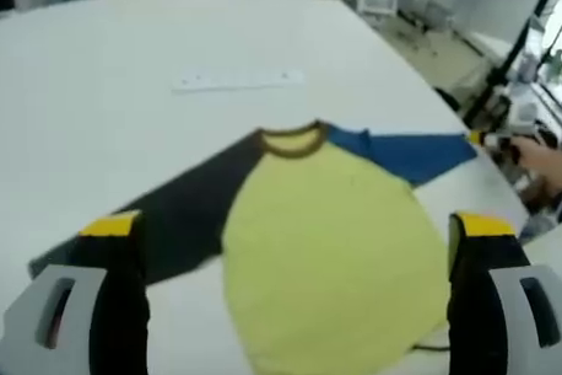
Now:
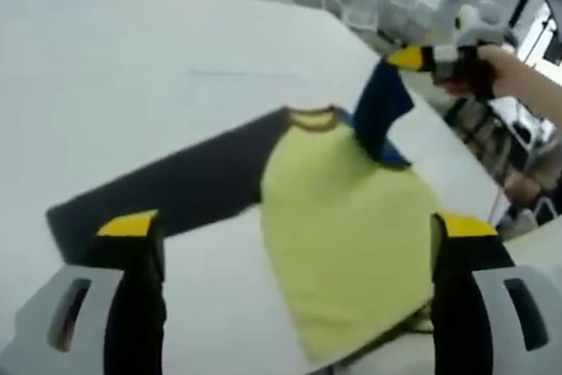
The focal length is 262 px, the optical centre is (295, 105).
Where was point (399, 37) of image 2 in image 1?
[420, 19]
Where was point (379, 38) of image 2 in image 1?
[400, 20]
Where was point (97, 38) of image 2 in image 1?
[85, 59]
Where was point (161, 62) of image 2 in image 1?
[145, 81]
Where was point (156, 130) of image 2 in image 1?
[134, 165]
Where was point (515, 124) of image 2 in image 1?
[542, 129]
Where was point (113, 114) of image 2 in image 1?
[94, 148]
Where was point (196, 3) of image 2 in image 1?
[192, 5]
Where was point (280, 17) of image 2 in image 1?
[283, 12]
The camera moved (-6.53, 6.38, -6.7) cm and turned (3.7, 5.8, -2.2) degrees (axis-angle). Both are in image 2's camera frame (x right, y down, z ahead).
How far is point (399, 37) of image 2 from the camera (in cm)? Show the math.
Match in image 1: (420, 19)
Lens distortion: too large to triangulate
Estimated depth ≈ 337.9 cm
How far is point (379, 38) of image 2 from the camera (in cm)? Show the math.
Match in image 1: (400, 20)
Lens distortion: too large to triangulate
Estimated depth ≈ 405.1 cm
